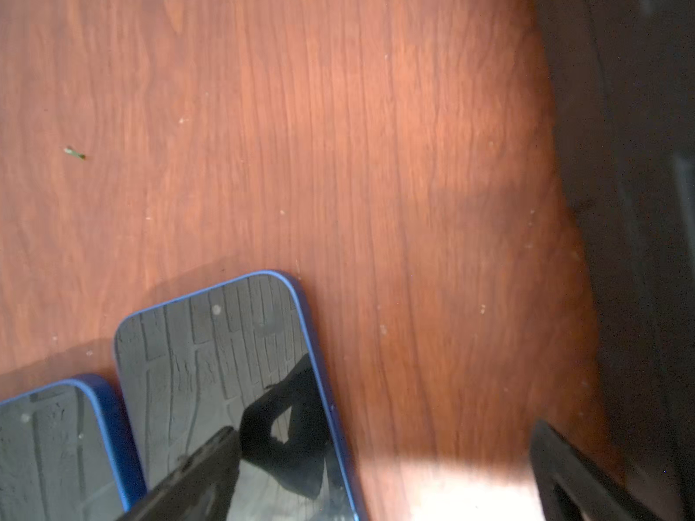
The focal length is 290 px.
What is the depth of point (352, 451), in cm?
10.8
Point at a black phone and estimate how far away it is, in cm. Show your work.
Position in the image: (217, 356)
Endpoints: (136, 445), (330, 389)
Span in pixels = sqrt((330 - 136)^2 + (445 - 389)^2) = 202 px
Actual span: about 7.9 cm
Depth = focal length * actual span / span in pixels = 290 * 7.9 / 202 = 11.3 cm
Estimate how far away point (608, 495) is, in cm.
6.4
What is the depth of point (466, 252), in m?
0.108
